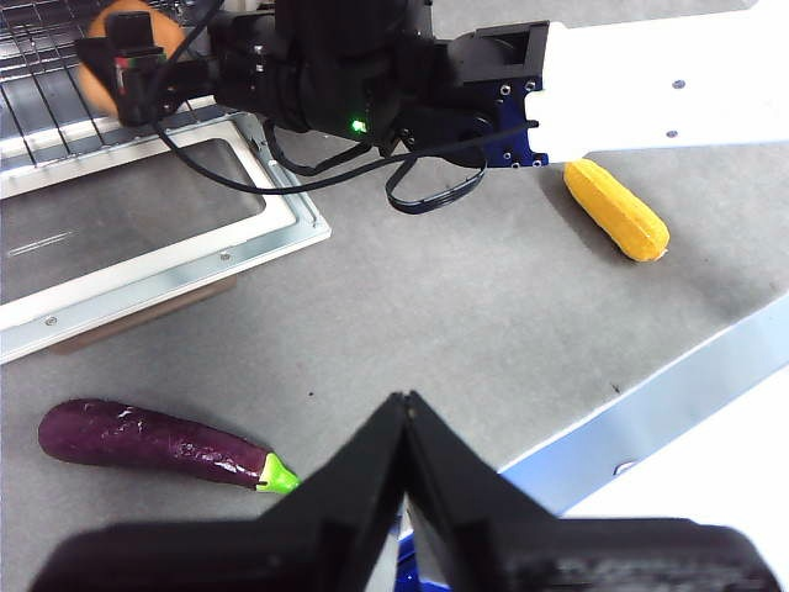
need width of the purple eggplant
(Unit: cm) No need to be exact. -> Roughly 3 centimeters.
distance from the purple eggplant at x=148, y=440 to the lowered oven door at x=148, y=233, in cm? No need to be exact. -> Roughly 19 centimeters.
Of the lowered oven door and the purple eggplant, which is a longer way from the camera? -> The lowered oven door.
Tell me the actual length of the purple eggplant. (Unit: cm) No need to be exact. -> Roughly 16 centimeters.
